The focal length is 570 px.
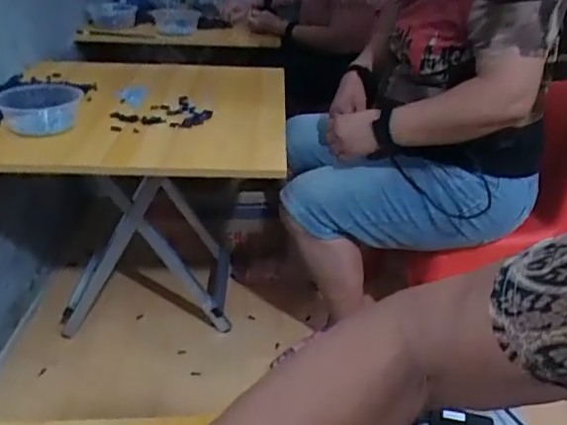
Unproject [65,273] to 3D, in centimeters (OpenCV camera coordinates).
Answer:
(-53.7, 15.0, 143.2)

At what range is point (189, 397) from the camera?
124.7 centimetres

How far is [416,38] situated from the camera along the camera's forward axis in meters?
0.962

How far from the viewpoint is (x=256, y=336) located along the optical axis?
1.349m

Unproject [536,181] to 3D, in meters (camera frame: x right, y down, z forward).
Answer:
(0.471, -0.058, 1.041)

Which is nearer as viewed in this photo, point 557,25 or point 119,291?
point 557,25

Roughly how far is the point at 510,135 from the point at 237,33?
0.995 metres

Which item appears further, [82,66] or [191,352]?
[82,66]

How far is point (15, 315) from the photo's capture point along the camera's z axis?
1.286m

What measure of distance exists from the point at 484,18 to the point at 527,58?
89mm

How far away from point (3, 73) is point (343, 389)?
4.008 feet

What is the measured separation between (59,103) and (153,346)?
1.864 feet

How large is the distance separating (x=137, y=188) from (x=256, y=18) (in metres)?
0.875

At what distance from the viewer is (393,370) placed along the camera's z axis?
32.6cm

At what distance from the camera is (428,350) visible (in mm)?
320

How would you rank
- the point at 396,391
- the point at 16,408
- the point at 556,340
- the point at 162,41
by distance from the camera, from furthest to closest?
the point at 162,41
the point at 16,408
the point at 396,391
the point at 556,340

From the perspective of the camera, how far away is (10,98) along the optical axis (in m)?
1.047

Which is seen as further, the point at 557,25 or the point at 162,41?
the point at 162,41

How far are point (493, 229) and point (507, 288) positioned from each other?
2.625ft

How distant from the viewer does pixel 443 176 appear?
103.6 cm

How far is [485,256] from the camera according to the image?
3.750 feet

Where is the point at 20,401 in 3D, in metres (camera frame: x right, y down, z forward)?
(-0.542, 0.391, 1.200)

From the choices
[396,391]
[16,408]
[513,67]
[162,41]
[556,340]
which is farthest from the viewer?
[162,41]
